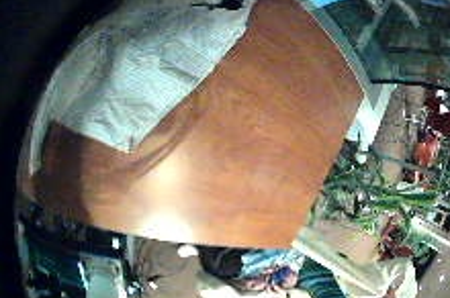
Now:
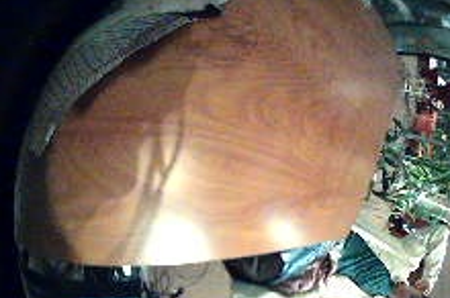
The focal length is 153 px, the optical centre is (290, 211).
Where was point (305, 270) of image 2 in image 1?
[260, 273]
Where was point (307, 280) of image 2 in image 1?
[260, 282]
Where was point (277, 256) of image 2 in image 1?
[238, 257]
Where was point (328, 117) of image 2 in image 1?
[251, 156]
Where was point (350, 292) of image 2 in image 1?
out of view
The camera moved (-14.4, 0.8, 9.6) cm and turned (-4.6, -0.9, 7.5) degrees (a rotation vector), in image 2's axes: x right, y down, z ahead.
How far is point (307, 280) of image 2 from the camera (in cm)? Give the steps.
In image 1: (260, 282)
Lens distortion: too large to triangulate
Depth by eye ≈ 53.8 cm
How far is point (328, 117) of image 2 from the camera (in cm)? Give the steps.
In image 1: (251, 156)
Lens distortion: too large to triangulate
Depth by eye ≈ 19.2 cm
